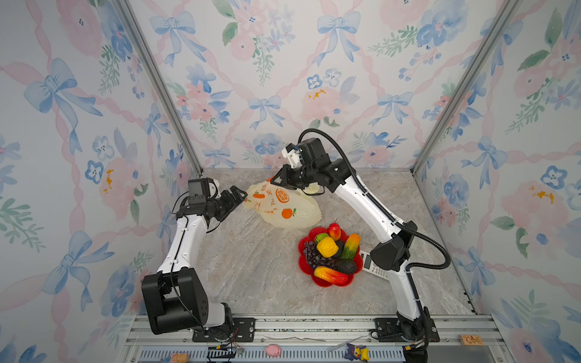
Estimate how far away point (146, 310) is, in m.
0.417
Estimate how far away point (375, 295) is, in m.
0.832
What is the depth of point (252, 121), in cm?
106.4
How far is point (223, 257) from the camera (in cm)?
92.3
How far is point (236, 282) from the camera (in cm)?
86.2
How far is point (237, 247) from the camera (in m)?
0.951
